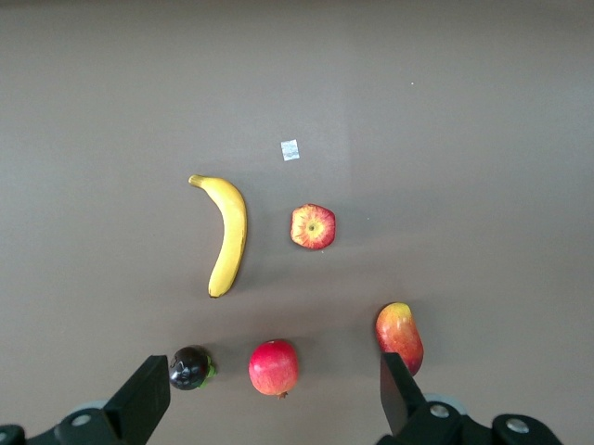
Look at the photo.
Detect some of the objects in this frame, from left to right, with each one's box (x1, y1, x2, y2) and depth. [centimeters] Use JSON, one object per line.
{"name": "dark purple eggplant", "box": [169, 346, 216, 390], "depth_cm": 53.7}
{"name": "yellow banana", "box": [188, 175, 247, 298], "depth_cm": 53.3}
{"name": "red apple", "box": [249, 339, 299, 399], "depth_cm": 52.2}
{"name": "white square sticker", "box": [281, 140, 300, 161], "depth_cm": 56.0}
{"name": "red apple", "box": [291, 204, 336, 249], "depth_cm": 51.0}
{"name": "red apple", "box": [376, 302, 424, 375], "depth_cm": 54.1}

